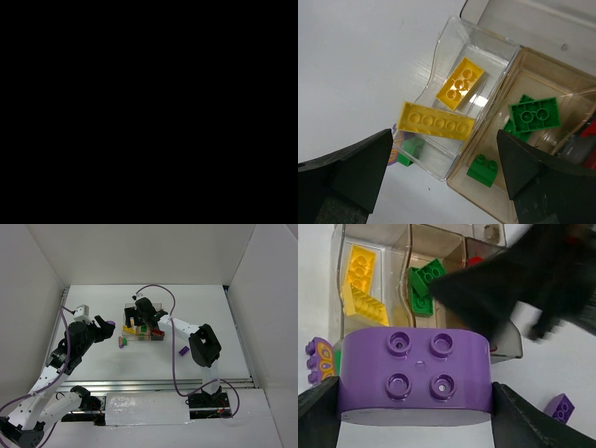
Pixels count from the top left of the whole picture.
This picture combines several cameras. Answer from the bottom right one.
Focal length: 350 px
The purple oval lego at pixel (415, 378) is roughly 2.3 in across.
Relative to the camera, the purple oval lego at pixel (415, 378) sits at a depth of 5.0 in.
